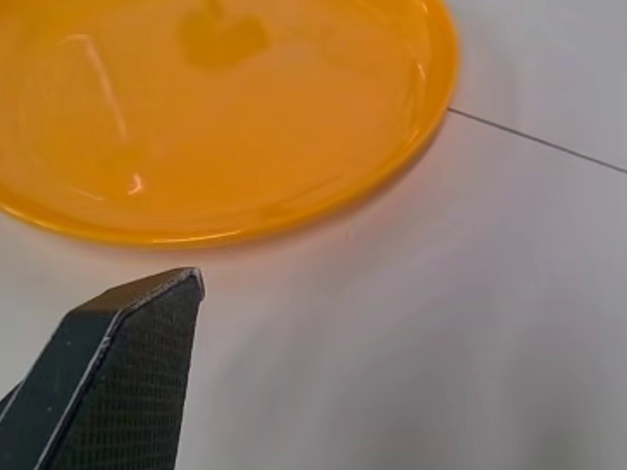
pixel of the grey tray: Grey tray not visible.
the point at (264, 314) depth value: 21.8 cm.
